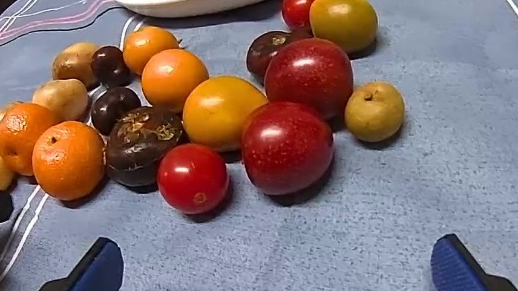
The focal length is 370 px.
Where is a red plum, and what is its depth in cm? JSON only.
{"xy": [287, 147], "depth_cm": 13.8}
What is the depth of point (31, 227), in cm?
17.4
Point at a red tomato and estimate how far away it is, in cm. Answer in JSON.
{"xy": [193, 178], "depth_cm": 14.6}
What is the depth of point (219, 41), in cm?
25.6
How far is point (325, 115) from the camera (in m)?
0.17
